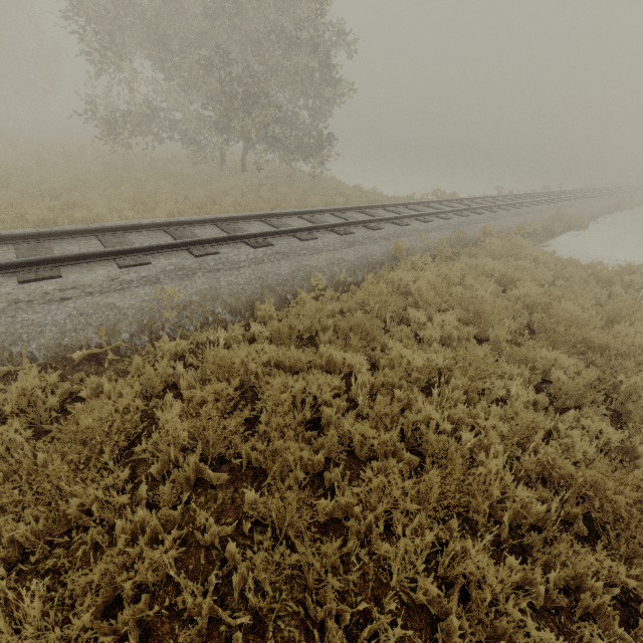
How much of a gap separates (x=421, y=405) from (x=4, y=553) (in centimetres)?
411

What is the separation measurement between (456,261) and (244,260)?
599 cm

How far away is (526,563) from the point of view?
3033mm

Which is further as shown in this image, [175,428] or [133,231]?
[133,231]

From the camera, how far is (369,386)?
449 centimetres

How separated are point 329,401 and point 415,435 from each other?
1.16 meters

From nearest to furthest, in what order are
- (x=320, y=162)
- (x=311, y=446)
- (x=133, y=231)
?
1. (x=311, y=446)
2. (x=133, y=231)
3. (x=320, y=162)

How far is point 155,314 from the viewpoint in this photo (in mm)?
5125

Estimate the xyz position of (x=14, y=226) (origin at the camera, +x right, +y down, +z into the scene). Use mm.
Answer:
(-7712, -2386, 8078)

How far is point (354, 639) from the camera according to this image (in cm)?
246

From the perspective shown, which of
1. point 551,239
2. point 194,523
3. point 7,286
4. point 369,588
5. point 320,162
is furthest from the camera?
point 320,162

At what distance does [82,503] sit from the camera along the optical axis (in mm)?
2961

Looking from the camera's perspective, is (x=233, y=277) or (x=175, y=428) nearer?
(x=175, y=428)

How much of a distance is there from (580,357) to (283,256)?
6.14m

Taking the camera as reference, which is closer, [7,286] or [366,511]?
[366,511]

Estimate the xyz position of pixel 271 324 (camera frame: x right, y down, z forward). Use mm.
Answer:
(-774, 39, 5004)

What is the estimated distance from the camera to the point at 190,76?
44.5 ft

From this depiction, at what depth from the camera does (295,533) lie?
293 centimetres

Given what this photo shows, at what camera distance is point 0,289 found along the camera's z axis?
4859 millimetres

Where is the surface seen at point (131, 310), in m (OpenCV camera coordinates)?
(-2.98, -0.17, 5.04)

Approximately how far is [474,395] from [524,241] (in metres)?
8.98

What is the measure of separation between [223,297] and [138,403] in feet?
8.78

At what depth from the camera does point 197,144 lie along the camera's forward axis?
58.6 feet
